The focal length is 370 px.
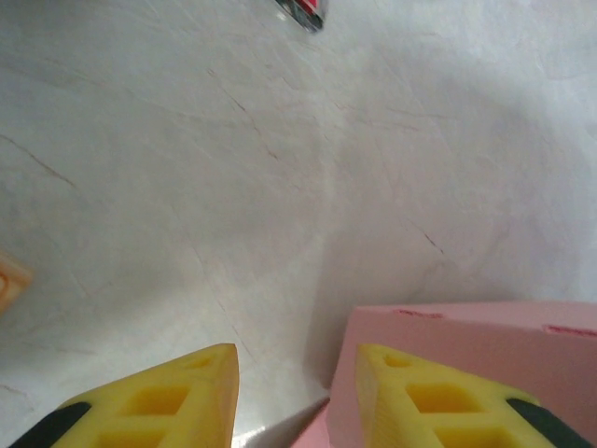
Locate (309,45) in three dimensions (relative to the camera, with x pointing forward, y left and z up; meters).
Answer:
(0.132, -0.006, 0.065)

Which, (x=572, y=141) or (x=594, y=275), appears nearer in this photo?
(x=572, y=141)

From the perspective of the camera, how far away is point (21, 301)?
92 millimetres

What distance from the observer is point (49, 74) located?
0.092 meters

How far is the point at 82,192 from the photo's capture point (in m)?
0.097

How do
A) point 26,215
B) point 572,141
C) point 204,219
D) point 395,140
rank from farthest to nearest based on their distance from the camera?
point 572,141, point 395,140, point 204,219, point 26,215

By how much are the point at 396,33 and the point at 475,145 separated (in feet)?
0.240

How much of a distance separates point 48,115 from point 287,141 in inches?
2.80

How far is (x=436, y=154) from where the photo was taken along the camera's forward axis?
172 millimetres

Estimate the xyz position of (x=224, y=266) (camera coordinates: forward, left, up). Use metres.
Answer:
(0.120, 0.023, -0.014)

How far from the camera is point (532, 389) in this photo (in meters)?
0.088

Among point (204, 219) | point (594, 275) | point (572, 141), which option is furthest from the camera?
point (594, 275)

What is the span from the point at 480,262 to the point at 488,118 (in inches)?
3.05

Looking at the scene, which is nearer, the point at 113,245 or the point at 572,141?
the point at 113,245

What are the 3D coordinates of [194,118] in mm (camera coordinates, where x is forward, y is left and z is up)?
(112, 30, 33)

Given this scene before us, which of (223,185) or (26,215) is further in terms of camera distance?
(223,185)

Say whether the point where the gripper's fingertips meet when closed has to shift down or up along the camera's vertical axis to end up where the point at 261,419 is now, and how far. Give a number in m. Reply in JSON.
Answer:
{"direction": "down", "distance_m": 0.035}

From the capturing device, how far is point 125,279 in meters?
0.104

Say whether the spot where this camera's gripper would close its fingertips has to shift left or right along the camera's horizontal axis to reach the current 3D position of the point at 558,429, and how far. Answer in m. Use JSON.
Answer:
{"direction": "right", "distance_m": 0.039}

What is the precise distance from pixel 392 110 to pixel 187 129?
0.291 ft

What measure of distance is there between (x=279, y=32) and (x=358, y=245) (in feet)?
0.279

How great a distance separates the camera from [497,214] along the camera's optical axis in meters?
0.204

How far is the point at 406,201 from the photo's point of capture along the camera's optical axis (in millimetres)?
164

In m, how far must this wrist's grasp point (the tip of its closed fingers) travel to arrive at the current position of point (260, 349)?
0.039

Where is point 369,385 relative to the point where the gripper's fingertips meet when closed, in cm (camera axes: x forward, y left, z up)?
(-1.5, -1.6, 0.1)

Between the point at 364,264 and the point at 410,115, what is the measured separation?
0.228 feet

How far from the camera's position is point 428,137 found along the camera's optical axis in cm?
16.9
